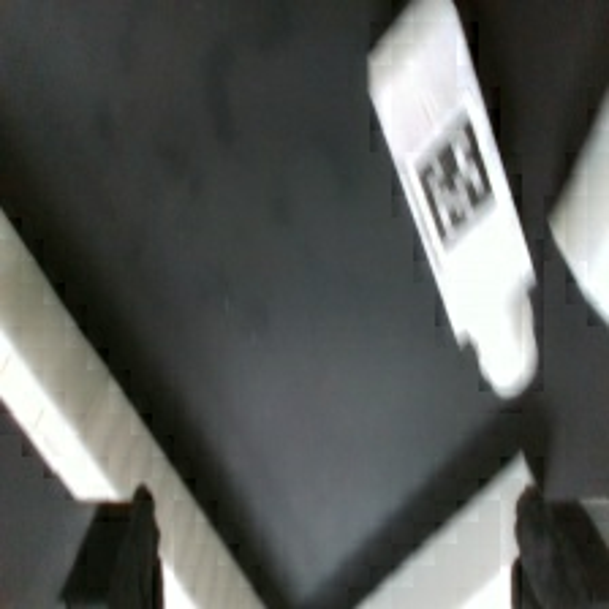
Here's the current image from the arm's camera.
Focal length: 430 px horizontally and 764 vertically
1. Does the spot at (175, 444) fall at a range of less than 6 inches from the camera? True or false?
false
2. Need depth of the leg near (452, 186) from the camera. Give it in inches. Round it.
6 inches
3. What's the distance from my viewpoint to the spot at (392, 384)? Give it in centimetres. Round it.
22 centimetres
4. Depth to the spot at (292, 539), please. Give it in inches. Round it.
10 inches
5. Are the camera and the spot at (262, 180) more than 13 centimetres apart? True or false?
true
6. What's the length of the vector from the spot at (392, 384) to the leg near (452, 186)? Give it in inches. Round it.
3 inches
